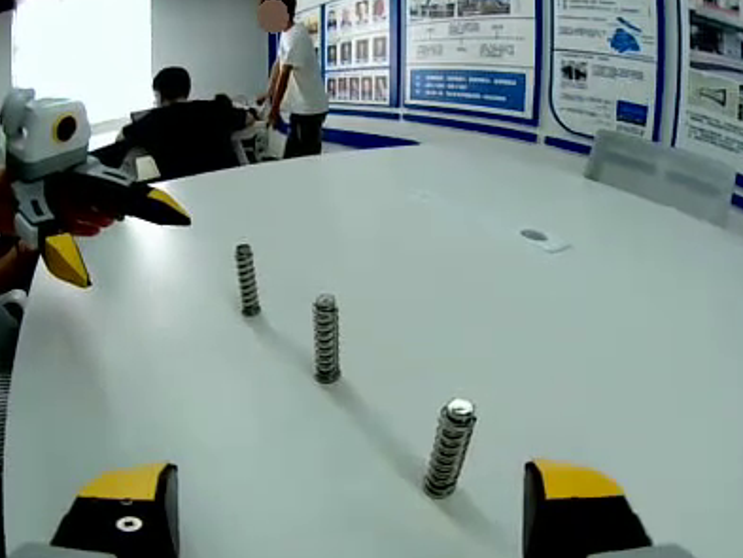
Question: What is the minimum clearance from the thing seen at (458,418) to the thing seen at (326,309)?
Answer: Approx. 9.3 cm

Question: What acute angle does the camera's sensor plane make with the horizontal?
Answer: Approx. 63 degrees

